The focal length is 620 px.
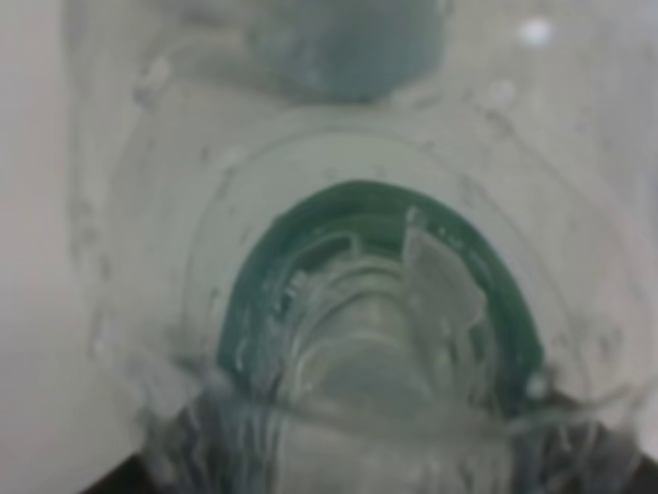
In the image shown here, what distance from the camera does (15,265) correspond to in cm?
15.6

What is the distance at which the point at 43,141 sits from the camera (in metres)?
0.182

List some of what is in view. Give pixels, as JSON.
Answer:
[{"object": "bottle", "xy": [361, 308]}]

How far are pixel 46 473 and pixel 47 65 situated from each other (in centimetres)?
13.1

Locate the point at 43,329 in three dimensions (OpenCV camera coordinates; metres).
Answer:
(-0.067, 0.018, 0.144)

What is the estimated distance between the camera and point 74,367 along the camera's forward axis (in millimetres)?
138

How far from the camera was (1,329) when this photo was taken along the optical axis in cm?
14.4

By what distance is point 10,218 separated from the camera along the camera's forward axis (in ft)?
0.541

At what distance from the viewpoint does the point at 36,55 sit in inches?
7.78

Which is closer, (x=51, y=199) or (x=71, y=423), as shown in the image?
(x=71, y=423)

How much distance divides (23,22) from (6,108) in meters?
0.036

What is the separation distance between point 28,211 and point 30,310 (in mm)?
32

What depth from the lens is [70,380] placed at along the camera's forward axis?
13.6 cm

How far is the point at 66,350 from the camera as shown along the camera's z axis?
5.56 inches

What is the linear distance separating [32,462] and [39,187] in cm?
7.8

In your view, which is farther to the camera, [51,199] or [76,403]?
[51,199]

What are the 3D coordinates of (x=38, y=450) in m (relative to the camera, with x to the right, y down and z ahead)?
(-0.060, 0.040, 0.127)
